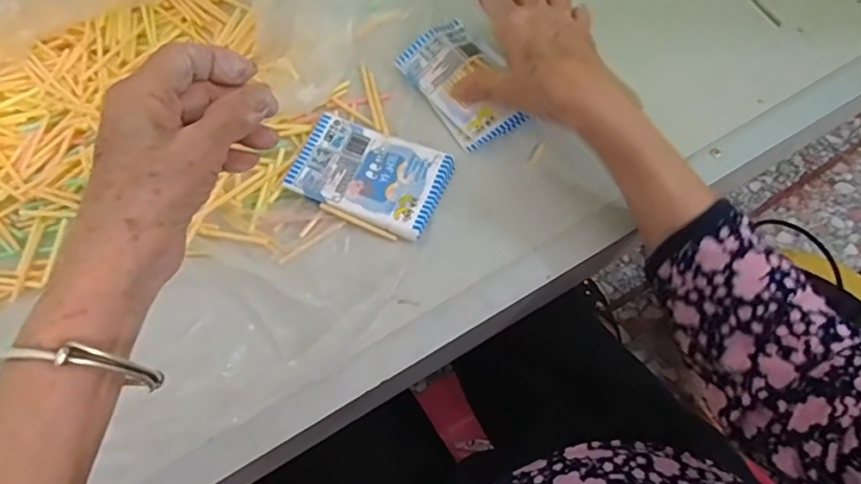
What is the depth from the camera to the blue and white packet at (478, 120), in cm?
42.5
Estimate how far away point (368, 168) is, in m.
0.40
